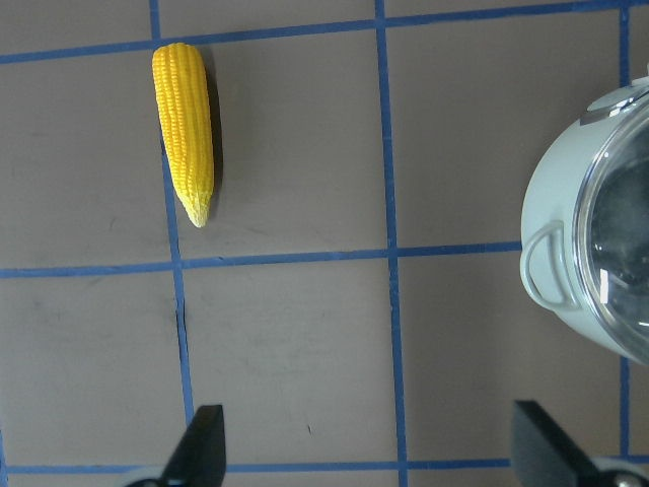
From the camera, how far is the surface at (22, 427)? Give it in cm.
56cm
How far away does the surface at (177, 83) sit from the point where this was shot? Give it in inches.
18in
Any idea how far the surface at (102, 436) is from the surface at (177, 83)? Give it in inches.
16in
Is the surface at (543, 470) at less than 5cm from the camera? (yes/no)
no
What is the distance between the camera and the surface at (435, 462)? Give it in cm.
52cm
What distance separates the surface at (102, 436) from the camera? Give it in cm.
55cm
